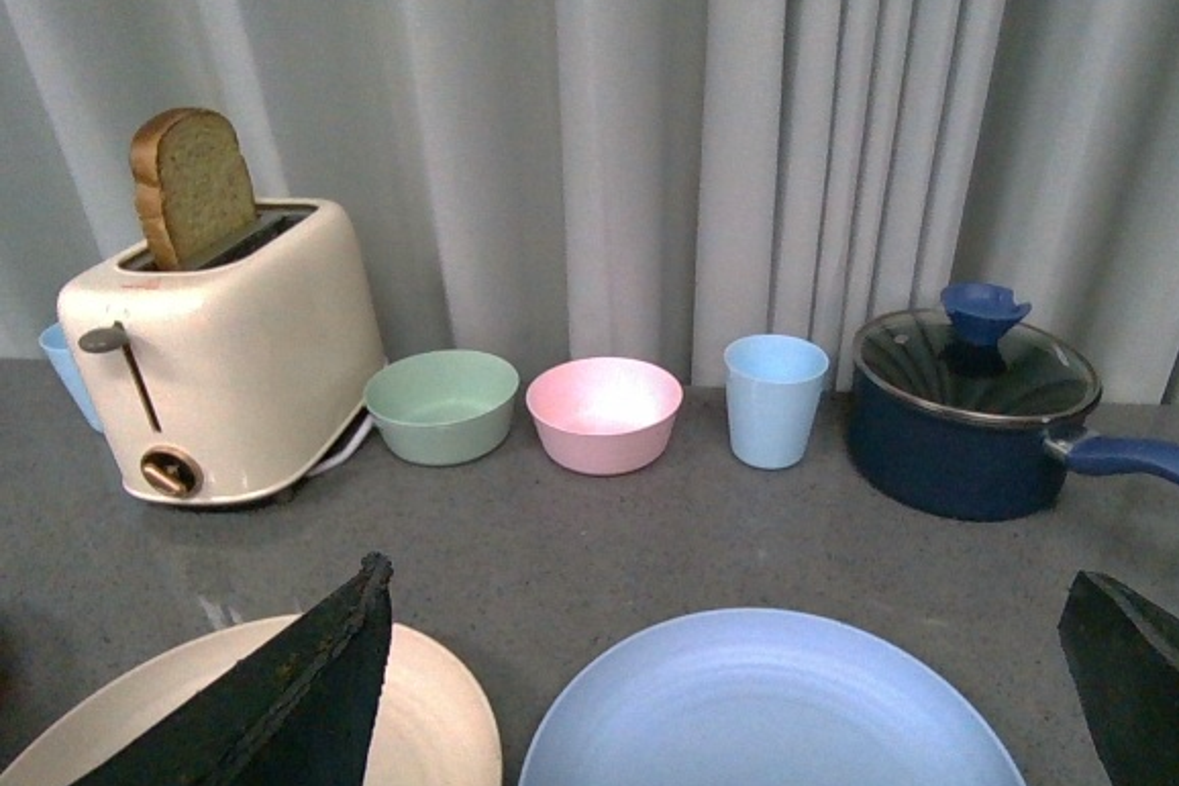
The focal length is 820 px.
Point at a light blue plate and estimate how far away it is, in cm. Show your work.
Location: (776, 758)
Edges: (529, 750), (1006, 750)
Size in the image = 1006 - 529 = 477 px
Real size ≈ 21.5 cm
Distance from the camera = focal length × real size / size in the image = 820 × 21.5 / 477 = 37.0 cm
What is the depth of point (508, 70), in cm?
58.9
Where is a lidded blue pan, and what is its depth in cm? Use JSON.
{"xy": [969, 413], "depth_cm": 50.4}
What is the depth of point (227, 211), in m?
0.56
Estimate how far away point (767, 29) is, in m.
0.54
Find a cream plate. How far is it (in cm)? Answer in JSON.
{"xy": [439, 750], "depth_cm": 37.5}
